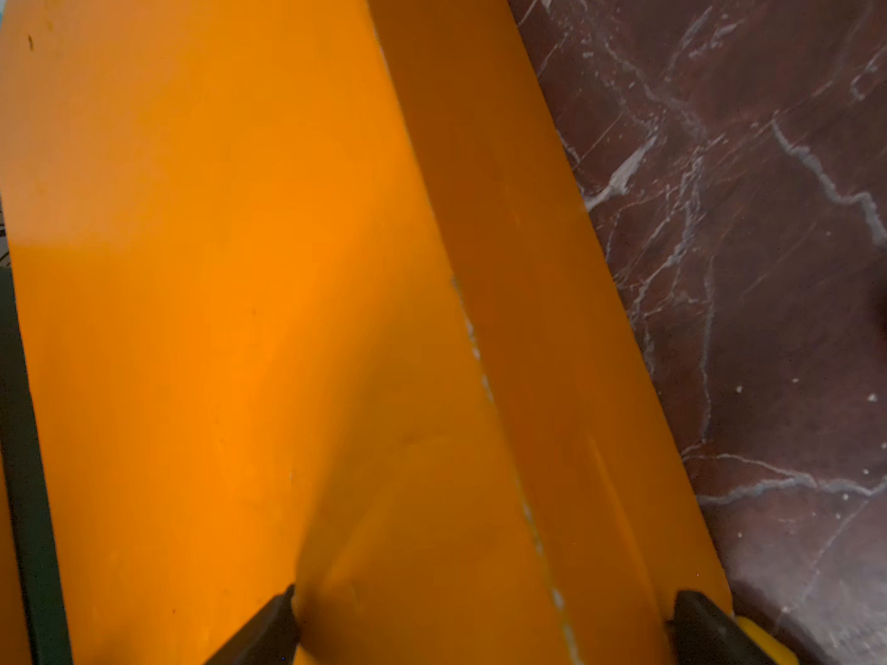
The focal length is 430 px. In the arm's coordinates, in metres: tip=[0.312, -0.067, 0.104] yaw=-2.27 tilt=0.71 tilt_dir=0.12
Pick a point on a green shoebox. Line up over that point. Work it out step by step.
Green shoebox: pixel (19, 426)
Where the gripper would land: (486, 615)
Offset right in the picture ≈ -0.318 m
Offset up in the picture ≈ 0.019 m
Picture right, in the arm's axes = (cos(yaw), sin(yaw)) = (cos(-2.27), sin(-2.27)) = (-0.644, -0.765)
Picture up, in the arm's axes = (-sin(yaw), cos(yaw)) = (0.765, -0.644)
Move = offset right × picture right + offset up × picture up = -0.318 × (-0.644, -0.765) + 0.019 × (0.765, -0.644) = (0.219, 0.231) m
Goal = tip + move = (0.312, -0.067) + (0.219, 0.231) = (0.531, 0.164) m
Length of the move = √(0.219² + 0.231²) = 0.318 m
Lined up to begin with (within 0.02 m)? 0.318 ≥ 0.02, so no
